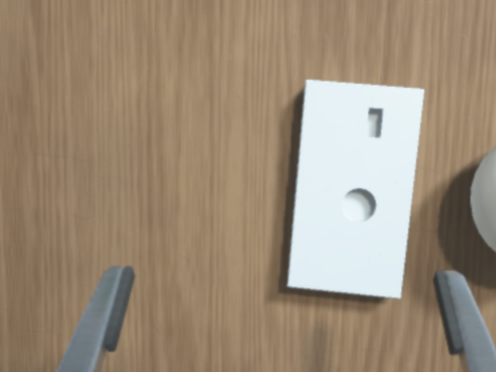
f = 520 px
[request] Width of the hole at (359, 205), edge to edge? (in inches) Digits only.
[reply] 0.6
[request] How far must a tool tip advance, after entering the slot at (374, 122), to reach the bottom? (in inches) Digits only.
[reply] 0.3
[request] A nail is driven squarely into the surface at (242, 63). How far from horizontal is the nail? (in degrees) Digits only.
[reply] 90
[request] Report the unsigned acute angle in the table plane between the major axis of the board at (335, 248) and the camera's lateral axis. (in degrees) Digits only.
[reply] 85
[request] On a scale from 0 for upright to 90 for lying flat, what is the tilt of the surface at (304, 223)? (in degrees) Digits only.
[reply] 90
